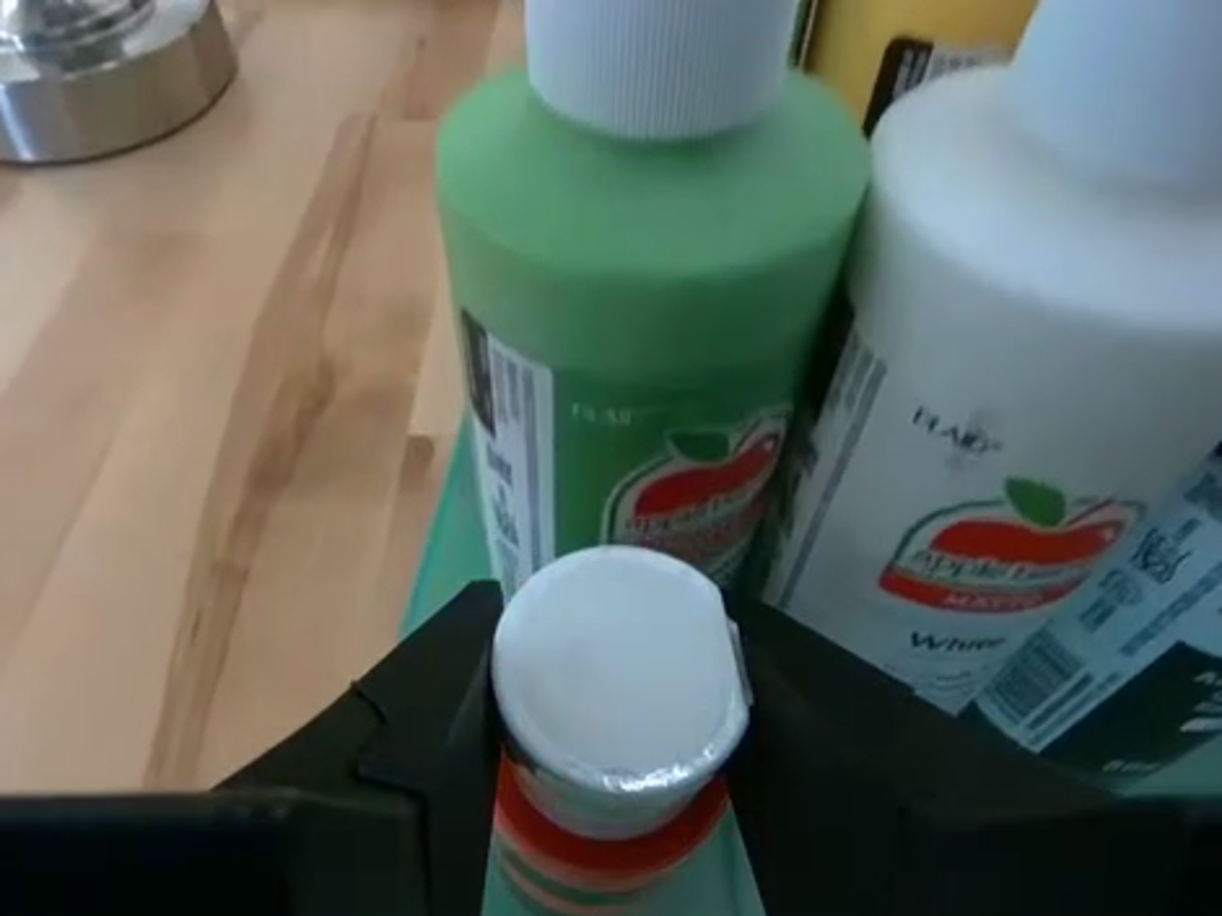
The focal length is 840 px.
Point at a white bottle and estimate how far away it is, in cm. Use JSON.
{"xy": [1101, 273], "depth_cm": 7.8}
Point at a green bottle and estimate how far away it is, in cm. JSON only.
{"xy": [652, 167], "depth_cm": 8.3}
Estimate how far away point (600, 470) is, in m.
0.107
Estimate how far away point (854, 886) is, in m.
0.067
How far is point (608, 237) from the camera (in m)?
0.084
